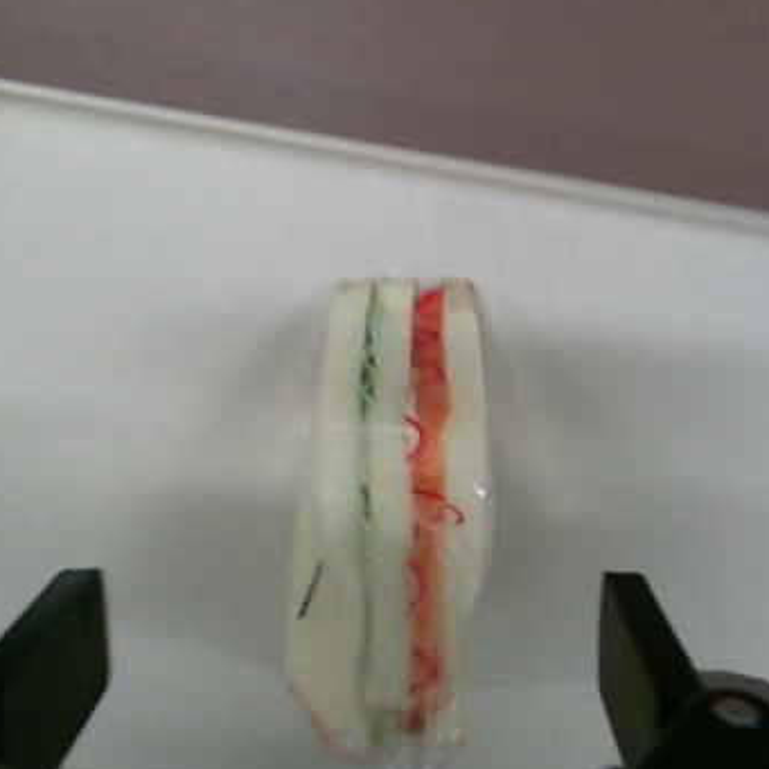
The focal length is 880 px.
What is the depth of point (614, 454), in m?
0.320
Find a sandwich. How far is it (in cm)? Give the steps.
Pixel: (391, 519)
Edge pixels: (295, 510), (490, 532)
Size in the image = √((490 - 295)² + (532 - 510)²) = 196 px
Physical size ≈ 5.5 cm
Distance from the camera = focal length · physical size / size in the image = 880 · 5.5 / 196 = 24.7 cm
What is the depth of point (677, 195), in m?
0.307
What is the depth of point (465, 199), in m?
0.302
